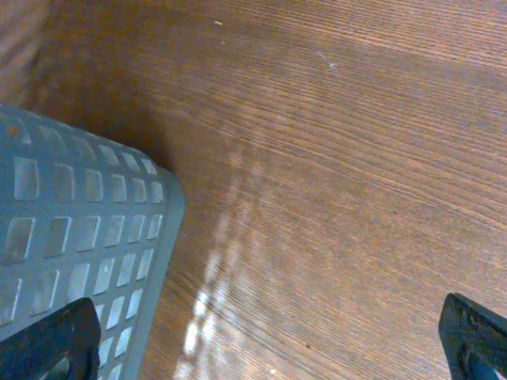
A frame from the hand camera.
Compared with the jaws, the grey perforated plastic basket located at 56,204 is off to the left.
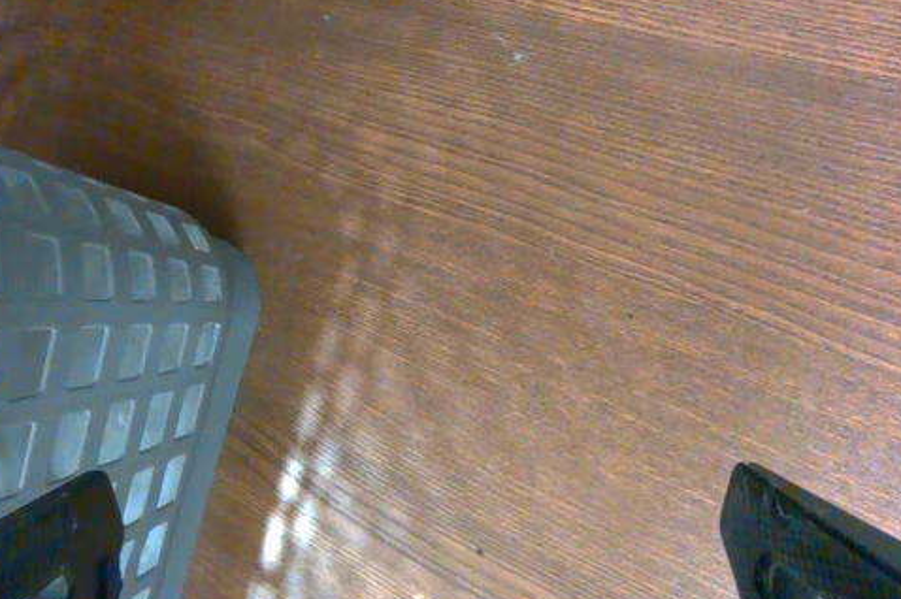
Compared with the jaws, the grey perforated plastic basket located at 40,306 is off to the left.
